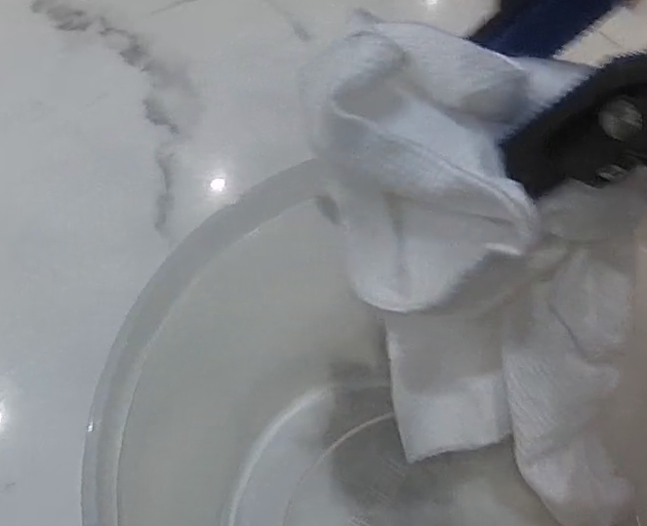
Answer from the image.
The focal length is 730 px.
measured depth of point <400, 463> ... 17 centimetres
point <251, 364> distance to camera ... 17 centimetres
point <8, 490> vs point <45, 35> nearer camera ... Point <8, 490>
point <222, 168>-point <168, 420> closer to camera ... Point <168, 420>
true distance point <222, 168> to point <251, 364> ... 8 centimetres
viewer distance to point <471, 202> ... 14 centimetres
